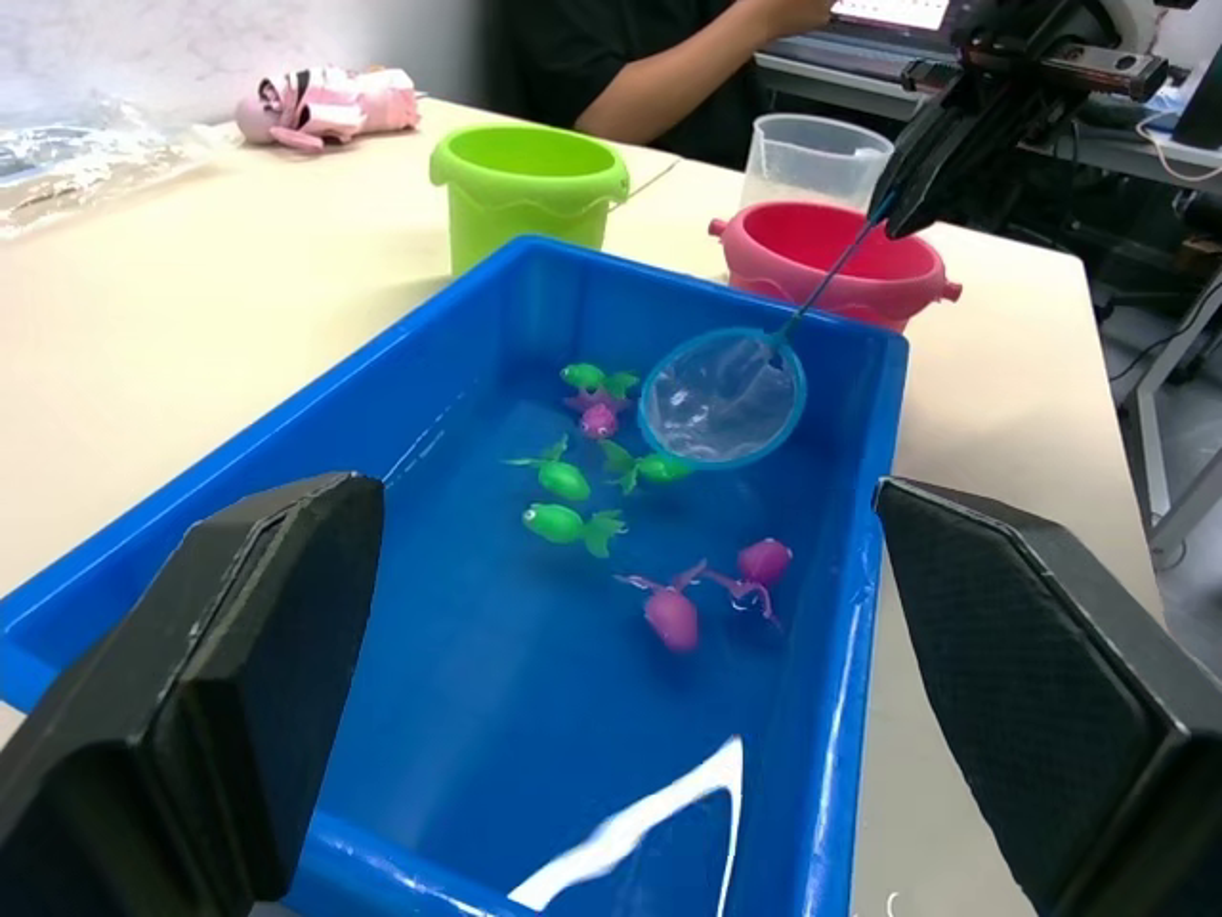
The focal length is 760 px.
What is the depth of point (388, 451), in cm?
30.7
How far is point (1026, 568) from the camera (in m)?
0.069
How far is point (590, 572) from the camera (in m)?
0.290
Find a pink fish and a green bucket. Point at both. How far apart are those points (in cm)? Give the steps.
Pink fish: at (600, 425), depth ≈ 35.1 cm
Green bucket: at (541, 191), depth ≈ 42.7 cm
Offset in the image plane ≈ 14.0 cm
Depth offset = 42.7 − 35.1 = 7.6 cm
Distance = √(offset in the image plane² + depth offset²) = √(14.0² + 7.6²) = 15.9 cm
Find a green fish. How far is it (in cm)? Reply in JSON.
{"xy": [548, 520], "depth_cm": 28.6}
